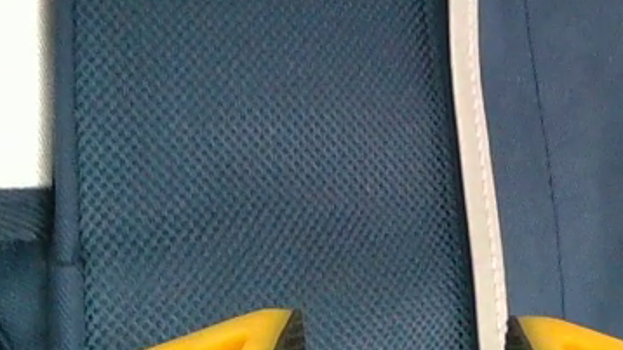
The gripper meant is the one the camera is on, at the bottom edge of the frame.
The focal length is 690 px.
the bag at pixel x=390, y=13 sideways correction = Left 0.4 cm.
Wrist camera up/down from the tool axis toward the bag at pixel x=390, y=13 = Up.
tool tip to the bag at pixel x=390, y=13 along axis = 10.4 cm.
